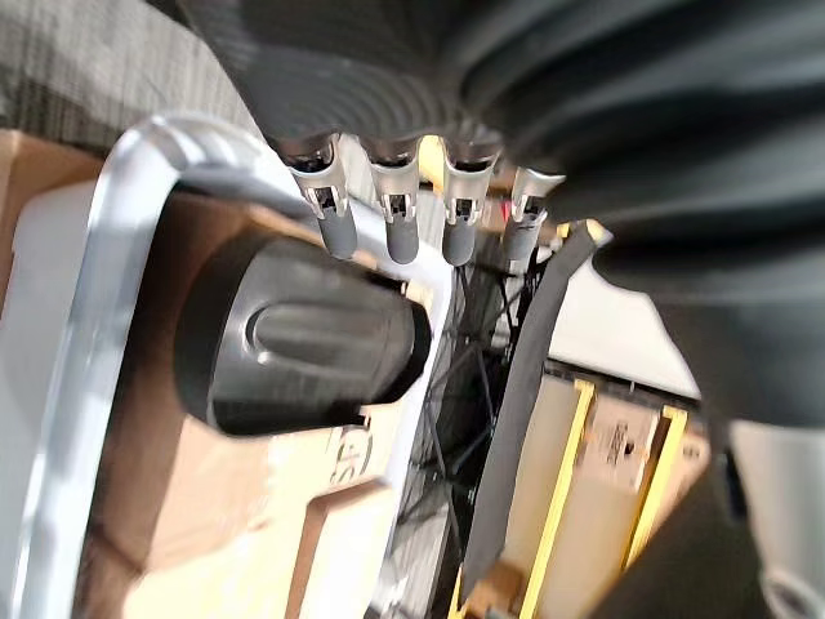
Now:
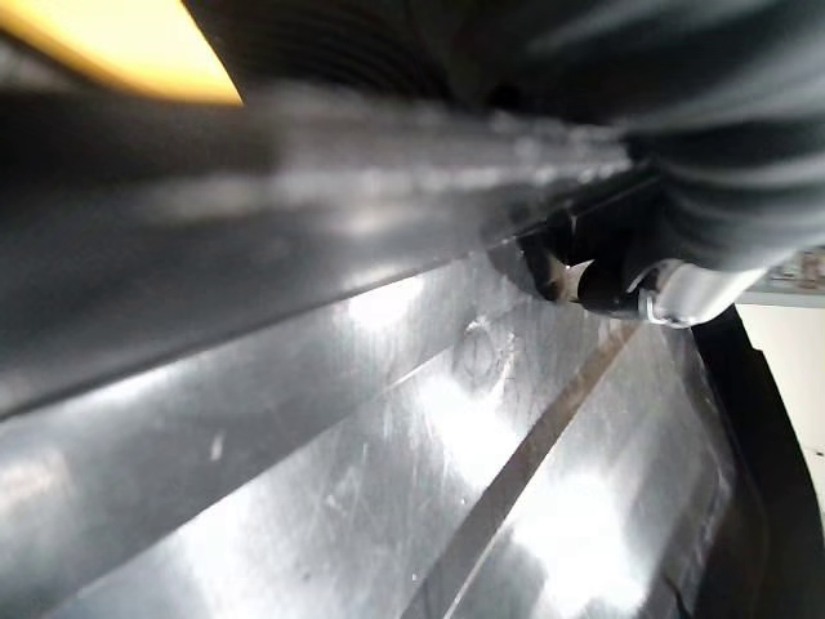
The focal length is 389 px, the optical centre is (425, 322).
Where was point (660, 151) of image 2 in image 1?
on the gripper
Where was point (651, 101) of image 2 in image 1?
on the gripper
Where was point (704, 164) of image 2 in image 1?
on the gripper
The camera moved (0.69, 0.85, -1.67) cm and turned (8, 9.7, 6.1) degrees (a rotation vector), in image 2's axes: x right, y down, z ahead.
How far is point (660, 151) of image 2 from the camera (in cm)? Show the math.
In image 1: it moves with the camera, so can't triangulate
Depth by eye ≈ 7.6 cm
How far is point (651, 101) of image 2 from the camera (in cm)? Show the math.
In image 1: it moves with the camera, so can't triangulate
Depth by eye ≈ 6.0 cm
